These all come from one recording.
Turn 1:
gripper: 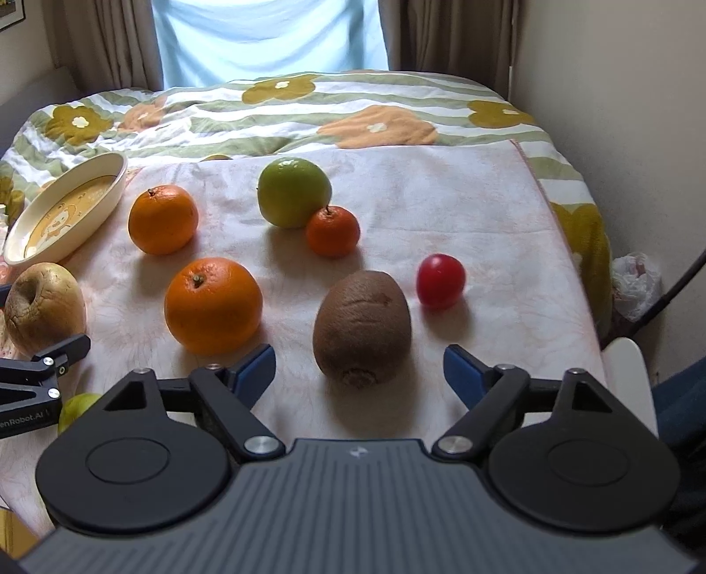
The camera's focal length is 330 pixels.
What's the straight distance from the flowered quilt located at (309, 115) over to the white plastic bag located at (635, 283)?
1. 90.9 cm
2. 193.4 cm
1.

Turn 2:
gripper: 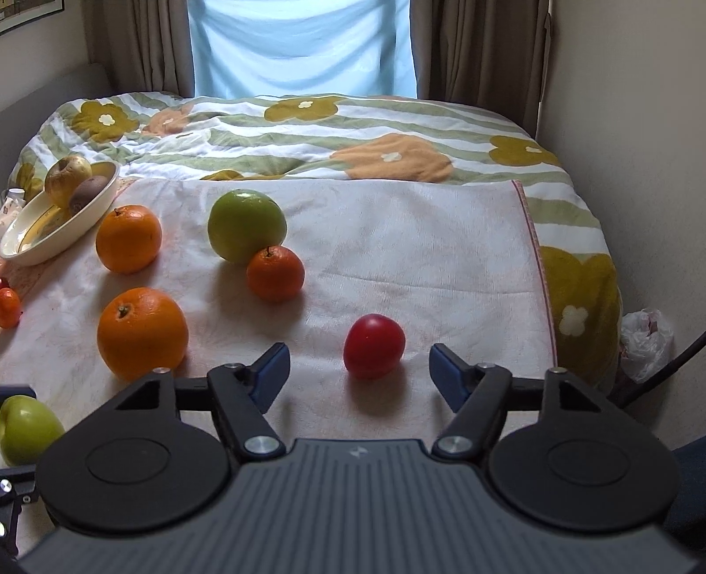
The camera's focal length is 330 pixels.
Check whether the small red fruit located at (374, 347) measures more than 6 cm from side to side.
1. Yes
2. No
2.

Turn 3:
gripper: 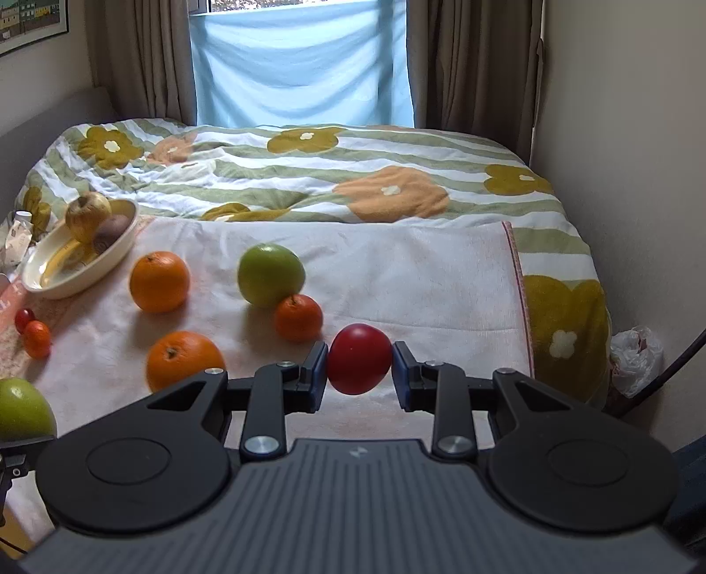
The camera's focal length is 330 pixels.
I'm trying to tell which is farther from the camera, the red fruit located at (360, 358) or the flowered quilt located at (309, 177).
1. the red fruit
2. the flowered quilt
2.

